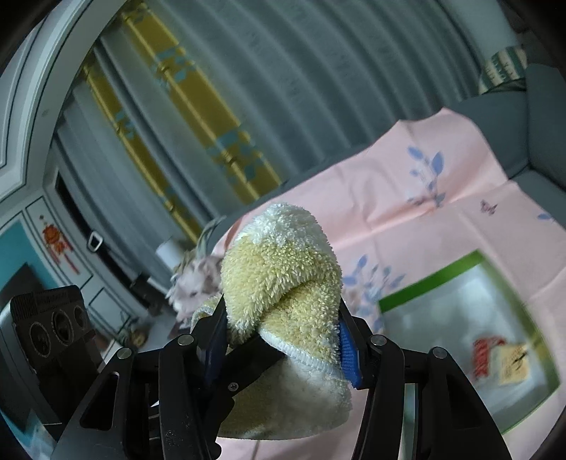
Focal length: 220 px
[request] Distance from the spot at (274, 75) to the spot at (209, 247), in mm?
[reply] approximately 829 millimetres
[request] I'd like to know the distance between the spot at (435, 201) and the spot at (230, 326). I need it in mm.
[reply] approximately 606 millimetres
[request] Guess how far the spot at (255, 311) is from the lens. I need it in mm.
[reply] approximately 90 millimetres
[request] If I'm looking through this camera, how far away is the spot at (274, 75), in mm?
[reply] approximately 791 millimetres
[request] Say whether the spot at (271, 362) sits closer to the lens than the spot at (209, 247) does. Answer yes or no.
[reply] yes
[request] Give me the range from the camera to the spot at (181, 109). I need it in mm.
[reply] approximately 919 millimetres
